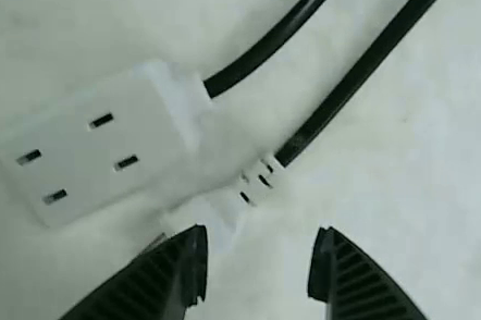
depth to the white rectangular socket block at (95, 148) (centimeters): 14.8
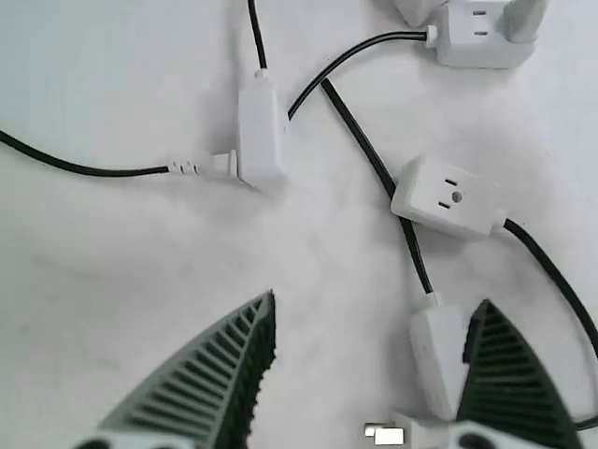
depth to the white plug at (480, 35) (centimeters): 22.3
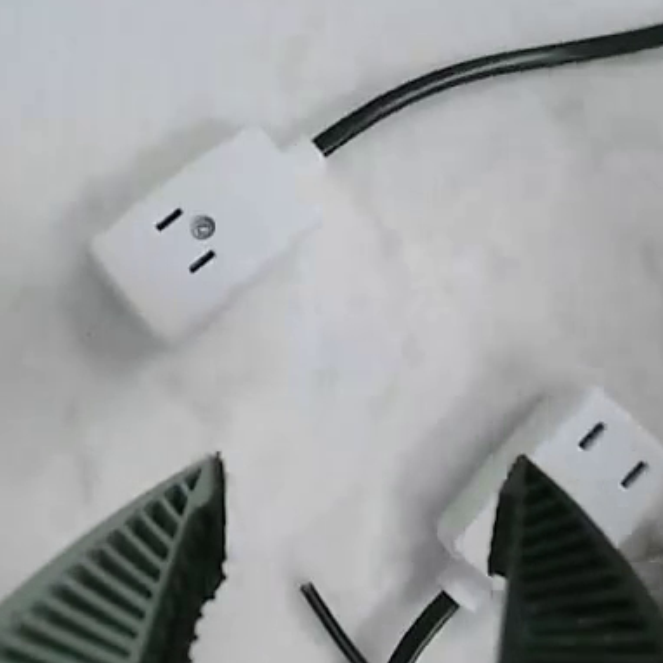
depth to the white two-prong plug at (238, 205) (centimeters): 19.2
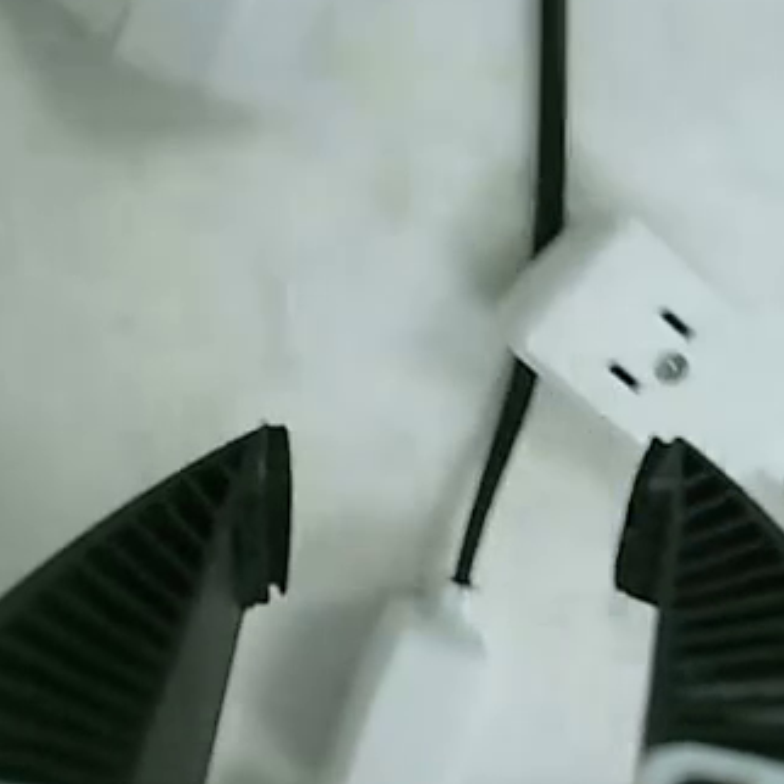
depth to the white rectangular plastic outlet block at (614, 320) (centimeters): 17.8
